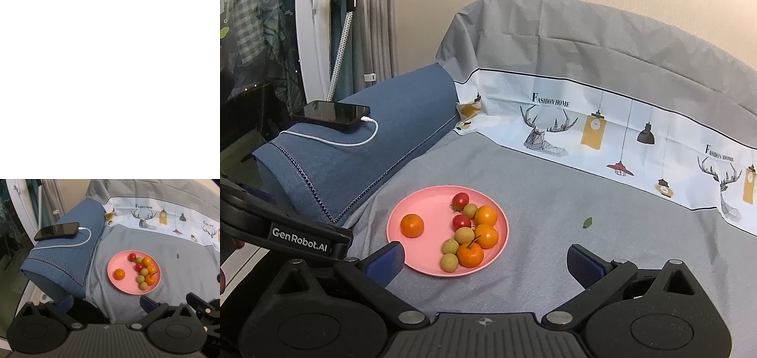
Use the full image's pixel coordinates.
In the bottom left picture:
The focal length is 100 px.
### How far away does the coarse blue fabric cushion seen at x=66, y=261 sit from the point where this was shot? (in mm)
254 mm

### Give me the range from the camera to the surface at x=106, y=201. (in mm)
549 mm

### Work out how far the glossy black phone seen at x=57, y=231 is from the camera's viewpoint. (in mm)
289 mm

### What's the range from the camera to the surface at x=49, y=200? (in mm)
558 mm

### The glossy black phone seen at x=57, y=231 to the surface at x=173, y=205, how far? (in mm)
748 mm

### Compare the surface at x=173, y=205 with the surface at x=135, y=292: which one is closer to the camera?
the surface at x=135, y=292

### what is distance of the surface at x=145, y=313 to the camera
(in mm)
287 mm

